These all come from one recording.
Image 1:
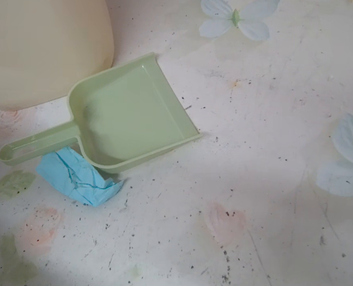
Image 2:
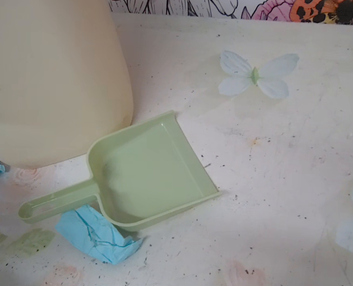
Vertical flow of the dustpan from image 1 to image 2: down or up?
down
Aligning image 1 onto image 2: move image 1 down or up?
down
